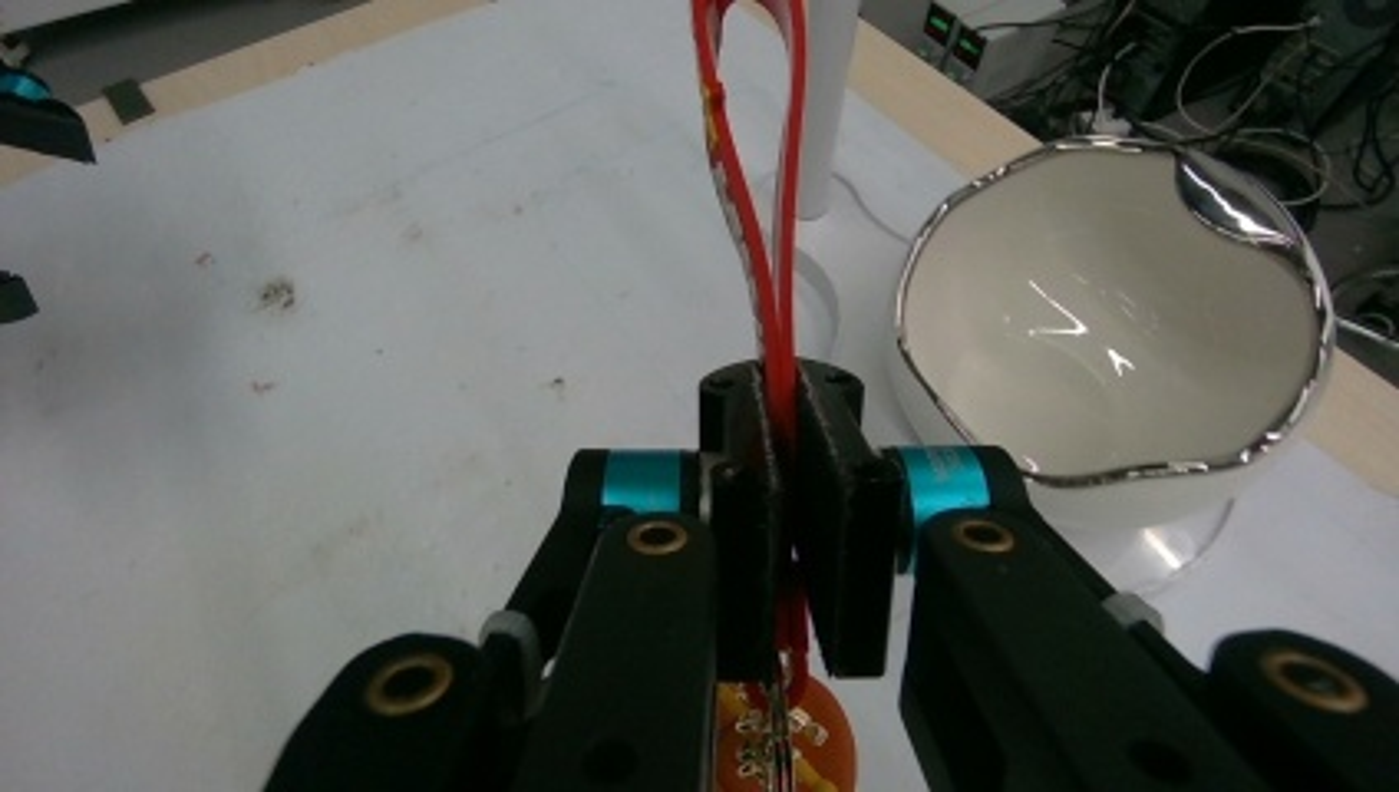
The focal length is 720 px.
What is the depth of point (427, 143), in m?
0.407
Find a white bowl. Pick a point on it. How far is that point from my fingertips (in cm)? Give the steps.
Where the fingertips would meet: pixel (754, 450), depth ≈ 11.2 cm
White bowl: pixel (1113, 325), depth ≈ 27.8 cm
Forward = object depth − fingertip depth = 27.8 − 11.2 = 16.6 cm
Right of the fingertips ≈ 15.4 cm
Down from the fingertips ≈ -3.7 cm
Distance = √(forward² + right² + down²) = √(16.6² + 15.4² + (-3.7)²) = 22.9 cm
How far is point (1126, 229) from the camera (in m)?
0.255
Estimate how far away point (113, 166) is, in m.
0.404
